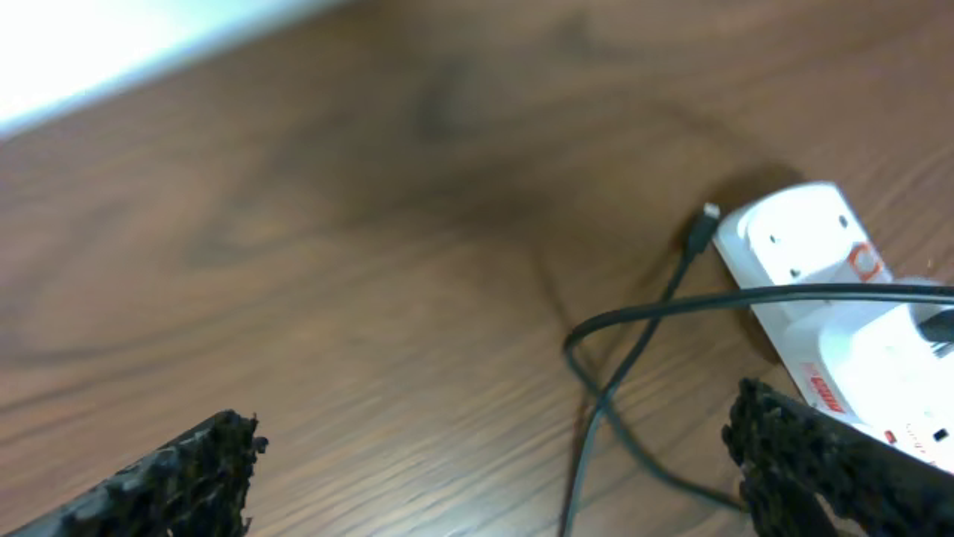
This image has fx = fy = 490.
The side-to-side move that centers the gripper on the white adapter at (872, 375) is 16 cm to the right.
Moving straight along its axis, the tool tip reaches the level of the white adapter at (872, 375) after 9 cm.
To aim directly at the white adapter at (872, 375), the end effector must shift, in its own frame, down.
